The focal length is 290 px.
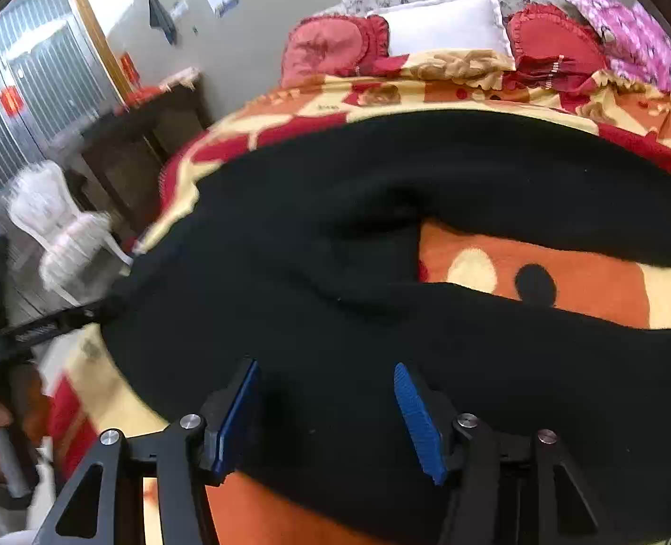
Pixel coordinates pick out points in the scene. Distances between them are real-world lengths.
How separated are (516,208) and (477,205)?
0.029 metres

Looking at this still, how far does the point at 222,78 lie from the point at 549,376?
1904 mm

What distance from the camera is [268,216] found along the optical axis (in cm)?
21.2

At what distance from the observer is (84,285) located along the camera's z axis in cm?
143.6

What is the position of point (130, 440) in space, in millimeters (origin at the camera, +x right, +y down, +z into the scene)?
(-61, 49, 60)

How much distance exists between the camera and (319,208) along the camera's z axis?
19.0cm

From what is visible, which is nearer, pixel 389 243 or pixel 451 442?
pixel 451 442

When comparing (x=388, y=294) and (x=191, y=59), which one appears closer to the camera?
(x=388, y=294)

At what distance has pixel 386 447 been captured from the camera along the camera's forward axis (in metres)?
0.099

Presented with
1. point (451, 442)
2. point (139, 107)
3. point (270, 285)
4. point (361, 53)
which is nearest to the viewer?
point (451, 442)

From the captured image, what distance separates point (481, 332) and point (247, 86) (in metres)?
1.746

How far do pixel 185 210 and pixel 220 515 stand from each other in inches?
13.50

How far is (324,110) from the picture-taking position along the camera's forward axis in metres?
0.573

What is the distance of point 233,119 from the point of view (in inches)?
27.99

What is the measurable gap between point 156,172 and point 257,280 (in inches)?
101.98

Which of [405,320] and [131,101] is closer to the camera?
[405,320]

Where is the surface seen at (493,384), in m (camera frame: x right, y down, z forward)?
(0.066, 0.045, 0.101)

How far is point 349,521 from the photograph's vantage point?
8.6cm

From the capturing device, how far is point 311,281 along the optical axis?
16.0cm

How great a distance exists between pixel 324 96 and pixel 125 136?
1.277m

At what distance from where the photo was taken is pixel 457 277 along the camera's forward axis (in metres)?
0.156

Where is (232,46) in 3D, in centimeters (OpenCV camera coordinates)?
(-54.5, -126.3, 116.8)

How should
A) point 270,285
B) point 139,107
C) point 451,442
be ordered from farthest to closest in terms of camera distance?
point 139,107 → point 270,285 → point 451,442
